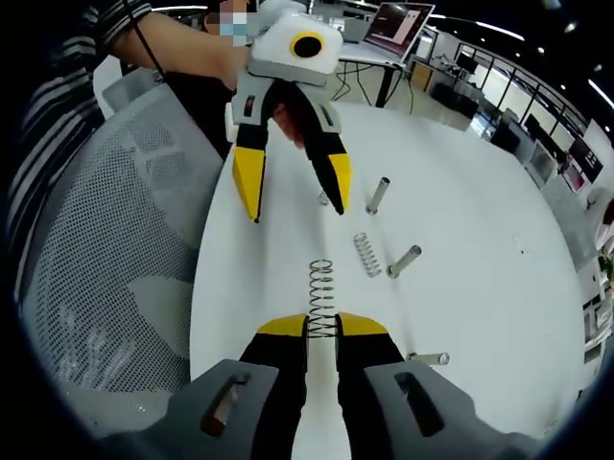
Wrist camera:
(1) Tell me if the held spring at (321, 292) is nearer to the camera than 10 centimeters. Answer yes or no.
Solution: no
